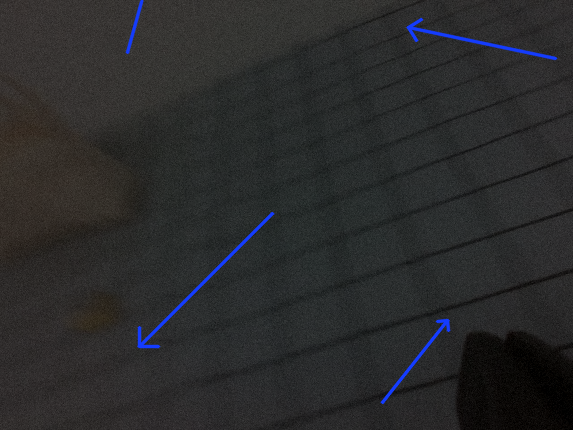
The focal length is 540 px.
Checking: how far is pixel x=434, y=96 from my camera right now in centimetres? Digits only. 45.7
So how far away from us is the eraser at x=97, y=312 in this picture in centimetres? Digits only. 46.5
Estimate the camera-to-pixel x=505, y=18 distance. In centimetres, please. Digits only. 48.6
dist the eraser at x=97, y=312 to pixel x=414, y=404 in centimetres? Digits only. 28.5
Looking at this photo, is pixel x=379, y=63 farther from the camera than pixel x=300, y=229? yes
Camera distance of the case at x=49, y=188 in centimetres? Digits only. 51.8
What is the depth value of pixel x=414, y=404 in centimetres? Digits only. 29.8
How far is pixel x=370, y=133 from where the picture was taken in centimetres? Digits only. 46.2
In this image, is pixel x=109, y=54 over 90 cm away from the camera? no
